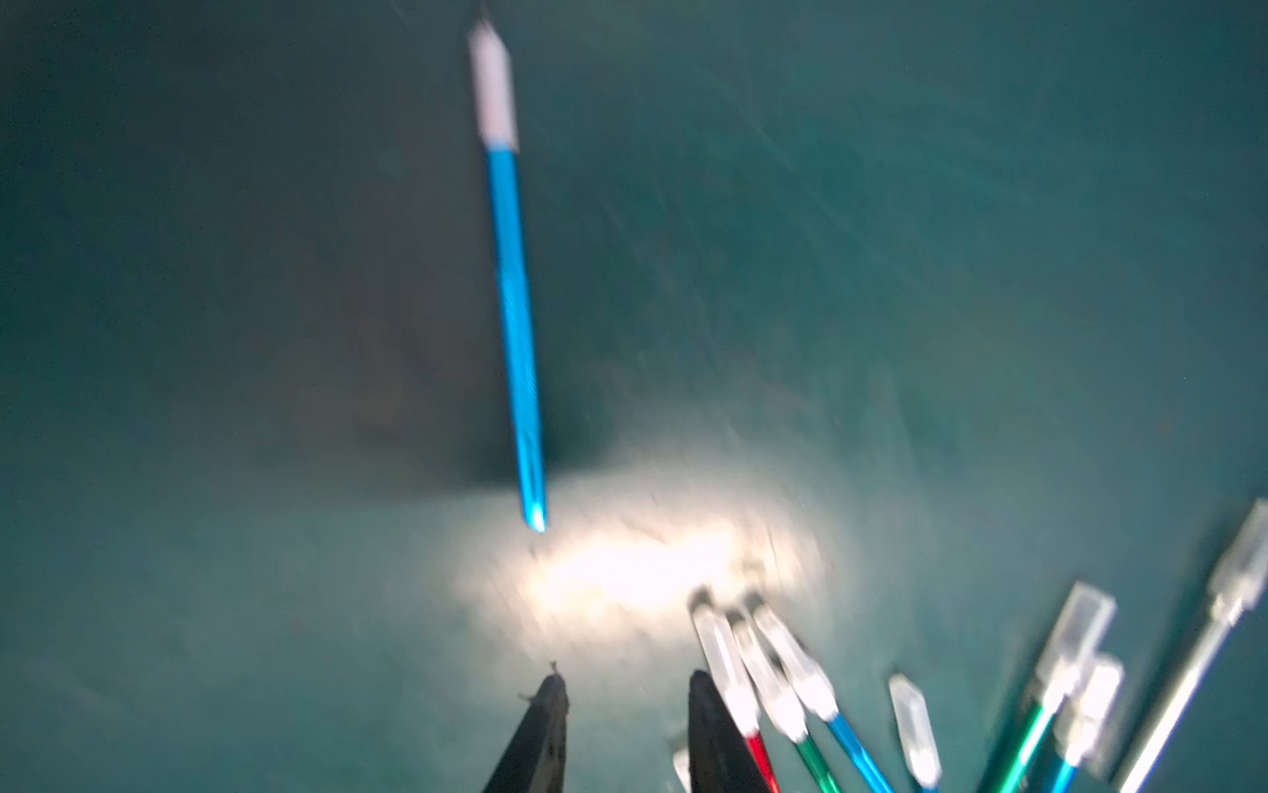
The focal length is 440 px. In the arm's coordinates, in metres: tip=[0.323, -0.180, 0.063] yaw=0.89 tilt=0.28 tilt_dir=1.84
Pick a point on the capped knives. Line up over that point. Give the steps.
Capped knives: pixel (788, 686)
Spot straight below the gripper: (601, 548)
Error right in the image ≈ 0.067 m
Error up in the image ≈ -0.055 m
Image right, in the arm's axes = (cos(yaw), sin(yaw)) = (cos(0.89), sin(0.89)) = (0.629, 0.777)
Image up, in the arm's axes = (-sin(yaw), cos(yaw)) = (-0.777, 0.629)
Move = error right × image right + error up × image up = 0.067 × (0.629, 0.777) + (-0.055) × (-0.777, 0.629) = (0.085, 0.017) m
New position = tip + move = (0.323, -0.180) + (0.085, 0.017) = (0.408, -0.163) m
Length of the move = √(0.085² + 0.017²) = 0.087 m
Already lined up (within 0.02 m)? 0.087 ≥ 0.02, so no
